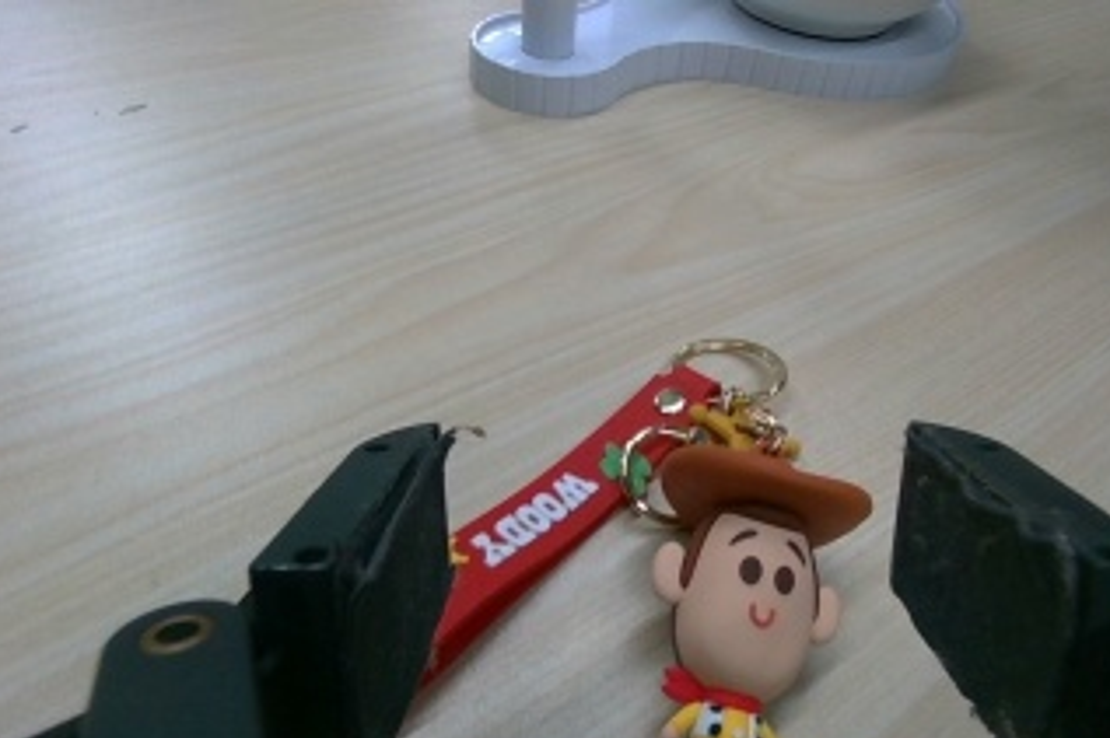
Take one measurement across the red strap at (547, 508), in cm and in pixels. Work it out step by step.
Real size ≈ 1.6 cm
Endpoints: (526, 486), (579, 542)
Size in the image = sqrt((579 - 526)^2 + (542 - 486)^2) = 77 px
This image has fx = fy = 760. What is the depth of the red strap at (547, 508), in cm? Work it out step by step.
Depth = focal length * real size / size in the image = 760 * 1.6 / 77 = 15.8 cm
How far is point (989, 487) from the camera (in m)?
0.081
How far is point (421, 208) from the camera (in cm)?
23.0
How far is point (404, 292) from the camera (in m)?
0.204
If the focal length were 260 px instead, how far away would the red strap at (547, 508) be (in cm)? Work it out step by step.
Depth = focal length * real size / size in the image = 260 * 1.6 / 77 = 5.4 cm
